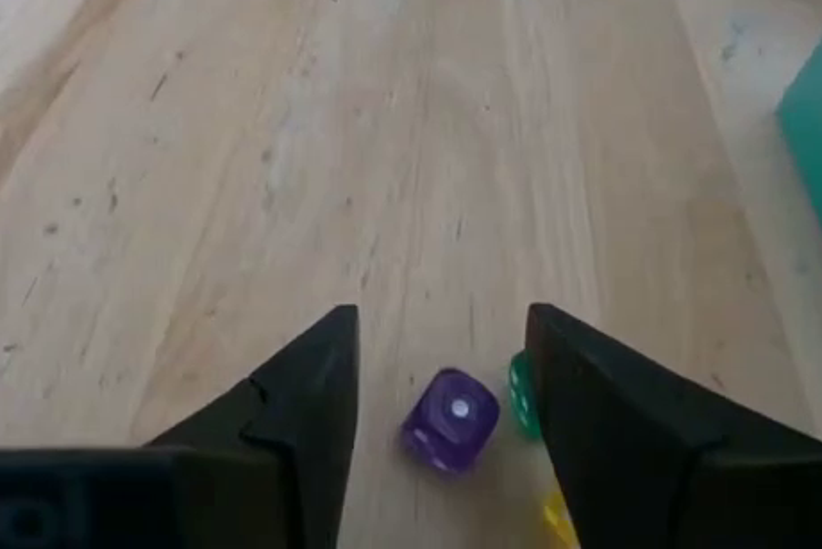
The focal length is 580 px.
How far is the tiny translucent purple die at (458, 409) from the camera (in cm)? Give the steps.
Physical size ≈ 1.7 cm
Edges: (427, 461), (476, 380)
Size in pixels = √((476 - 427)² + (461 - 380)²) = 95 px
Distance = focal length · physical size / size in pixels = 580 · 1.7 / 95 = 10.4 cm
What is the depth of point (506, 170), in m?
0.151
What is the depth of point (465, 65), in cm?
17.2
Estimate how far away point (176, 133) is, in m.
0.141
